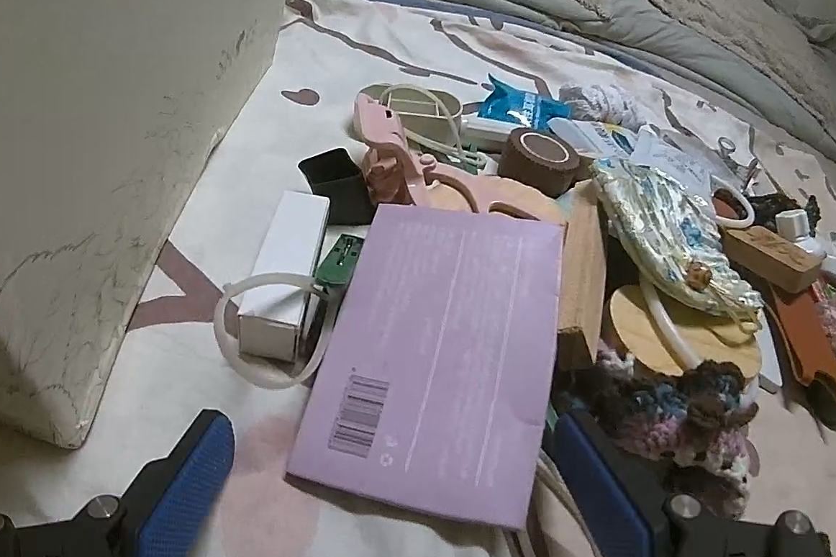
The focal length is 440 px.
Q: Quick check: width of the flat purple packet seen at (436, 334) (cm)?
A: 6 cm wide.
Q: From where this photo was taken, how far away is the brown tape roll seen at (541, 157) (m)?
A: 0.22 m.
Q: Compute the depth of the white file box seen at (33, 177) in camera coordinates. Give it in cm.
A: Depth: 6 cm.
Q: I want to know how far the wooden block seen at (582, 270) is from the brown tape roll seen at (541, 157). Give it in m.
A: They're about 0.10 m apart.
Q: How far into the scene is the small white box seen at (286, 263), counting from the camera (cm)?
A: The depth is 14 cm.
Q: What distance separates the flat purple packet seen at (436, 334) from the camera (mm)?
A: Approximately 123 mm.
